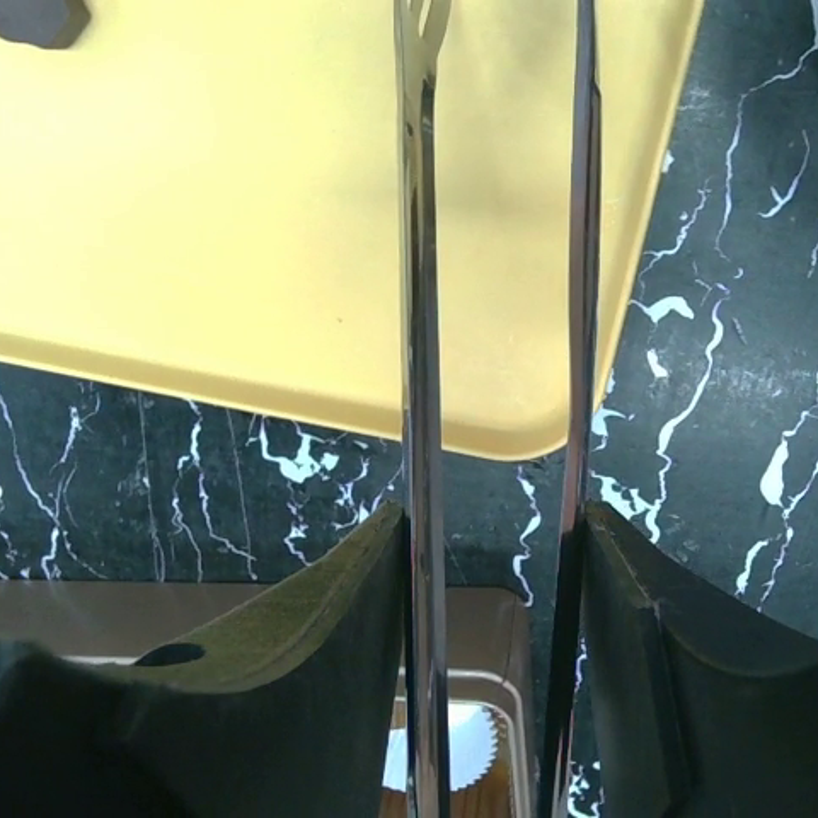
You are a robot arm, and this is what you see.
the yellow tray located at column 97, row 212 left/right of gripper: Left.
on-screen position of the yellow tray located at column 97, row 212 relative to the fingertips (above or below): Above.
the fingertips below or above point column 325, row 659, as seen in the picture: Above.
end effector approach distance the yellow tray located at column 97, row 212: 13.7 centimeters.
